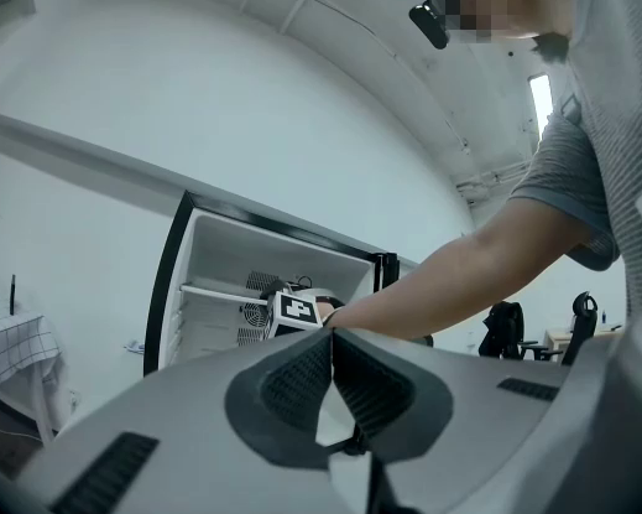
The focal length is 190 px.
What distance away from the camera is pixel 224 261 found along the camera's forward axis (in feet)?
1.45

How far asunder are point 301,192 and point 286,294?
31.51 inches

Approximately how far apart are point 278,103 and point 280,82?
0.21 metres

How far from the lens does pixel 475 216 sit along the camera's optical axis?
9.389 ft

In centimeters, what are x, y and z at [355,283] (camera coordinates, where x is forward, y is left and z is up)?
(45.6, -8.5, -6.5)

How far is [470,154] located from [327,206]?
225.2 cm

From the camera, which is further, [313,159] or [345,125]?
[345,125]

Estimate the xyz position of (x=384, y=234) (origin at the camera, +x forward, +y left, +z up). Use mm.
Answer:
(1339, -472, 162)

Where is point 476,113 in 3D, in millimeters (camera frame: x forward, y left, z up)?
(1454, -1921, 1716)

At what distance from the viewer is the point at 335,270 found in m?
0.48

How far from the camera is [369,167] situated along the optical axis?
4.316ft

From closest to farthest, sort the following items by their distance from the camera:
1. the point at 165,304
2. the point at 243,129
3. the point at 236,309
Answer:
the point at 165,304, the point at 236,309, the point at 243,129

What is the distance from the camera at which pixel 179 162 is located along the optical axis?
25.53 inches

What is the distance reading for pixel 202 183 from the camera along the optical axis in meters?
0.72

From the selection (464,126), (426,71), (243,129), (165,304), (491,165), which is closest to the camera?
(165,304)

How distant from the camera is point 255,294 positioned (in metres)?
0.49

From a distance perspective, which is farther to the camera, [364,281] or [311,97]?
[311,97]

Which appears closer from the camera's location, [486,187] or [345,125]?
[345,125]

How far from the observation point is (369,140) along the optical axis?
4.434 feet

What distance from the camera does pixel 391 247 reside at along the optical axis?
4.521ft

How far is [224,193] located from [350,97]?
1419 mm

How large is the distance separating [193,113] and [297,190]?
0.68 meters

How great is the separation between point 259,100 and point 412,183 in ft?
5.11
